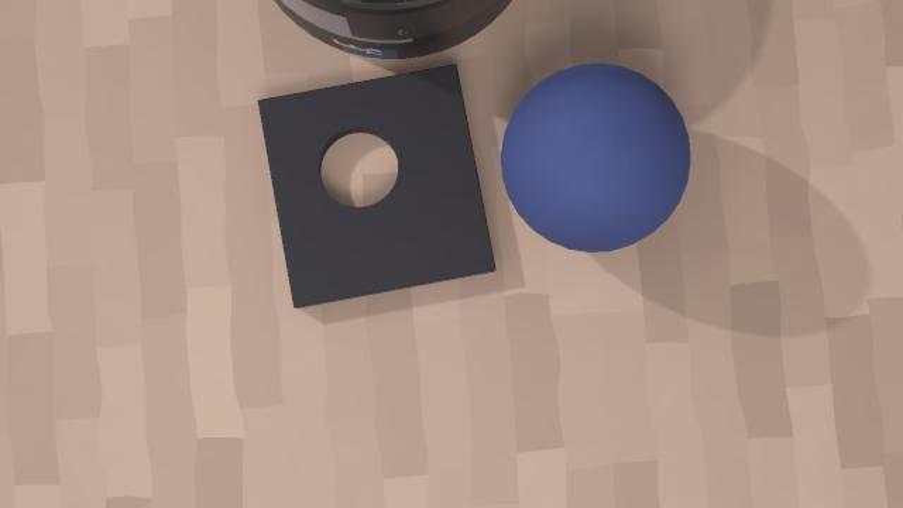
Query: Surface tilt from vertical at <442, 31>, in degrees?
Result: 1 deg
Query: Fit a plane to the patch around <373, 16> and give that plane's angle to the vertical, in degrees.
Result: 0 deg
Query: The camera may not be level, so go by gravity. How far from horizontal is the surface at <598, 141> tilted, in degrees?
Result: 8 deg
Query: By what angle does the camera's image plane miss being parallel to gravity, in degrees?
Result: 85 deg
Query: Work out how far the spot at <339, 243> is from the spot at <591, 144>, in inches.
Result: 4.4 inches
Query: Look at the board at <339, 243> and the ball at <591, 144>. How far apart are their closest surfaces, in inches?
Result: 0.6 inches
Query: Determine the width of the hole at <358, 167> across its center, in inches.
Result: 1.2 inches
